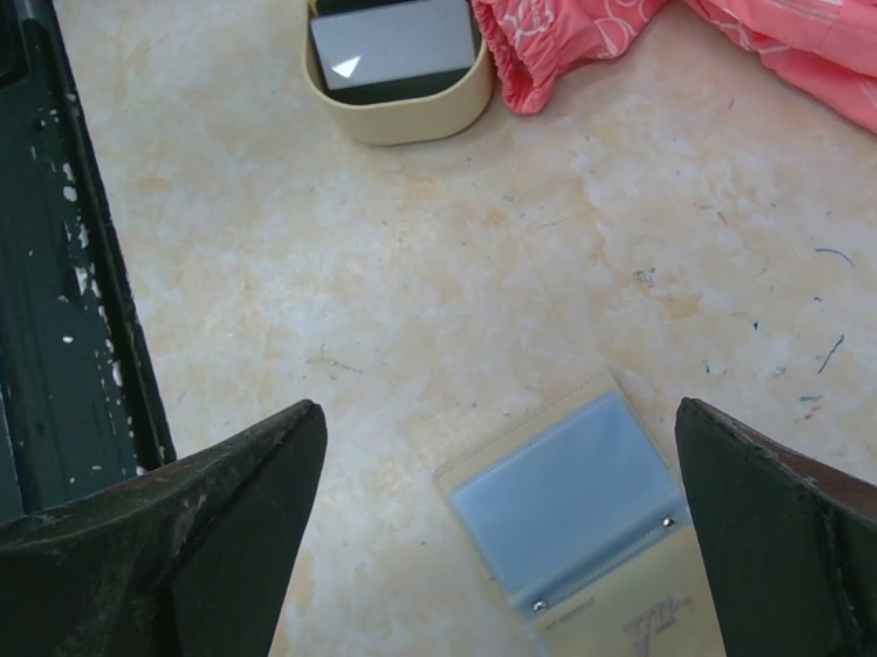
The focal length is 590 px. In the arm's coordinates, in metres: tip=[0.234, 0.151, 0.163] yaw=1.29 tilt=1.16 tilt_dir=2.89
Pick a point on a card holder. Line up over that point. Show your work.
Card holder: pixel (561, 492)
Spot straight below the gripper: (523, 461)
Error right in the image ~ 0.018 m
Error up in the image ~ -0.015 m
Image right, in the arm's axes = (cos(yaw), sin(yaw)) = (cos(1.29), sin(1.29)) = (0.277, 0.961)
Image up, in the arm's axes = (-sin(yaw), cos(yaw)) = (-0.961, 0.277)
Move = error right * image right + error up * image up = 0.018 * (0.277, 0.961) + (-0.015) * (-0.961, 0.277) = (0.019, 0.013) m
Target = tip + move = (0.234, 0.151) + (0.019, 0.013) = (0.253, 0.164) m
Distance to move = sqrt(0.019**2 + 0.013**2) = 0.023 m
Already lined up (within 0.02 m)? 0.023 >= 0.02, so no
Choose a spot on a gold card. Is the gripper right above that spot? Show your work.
Gold card: pixel (641, 615)
Spot straight below the gripper: (523, 461)
Error right in the image ~ 0.053 m
Error up in the image ~ -0.067 m
Image right, in the arm's axes = (cos(yaw), sin(yaw)) = (cos(1.29), sin(1.29)) = (0.277, 0.961)
Image up, in the arm's axes = (-sin(yaw), cos(yaw)) = (-0.961, 0.277)
Move = error right * image right + error up * image up = 0.053 * (0.277, 0.961) + (-0.067) * (-0.961, 0.277) = (0.079, 0.032) m
Target = tip + move = (0.234, 0.151) + (0.079, 0.032) = (0.313, 0.183) m
Distance to move = sqrt(0.079**2 + 0.032**2) = 0.085 m
Lined up (within 0.02 m)? 0.085 >= 0.02, so no
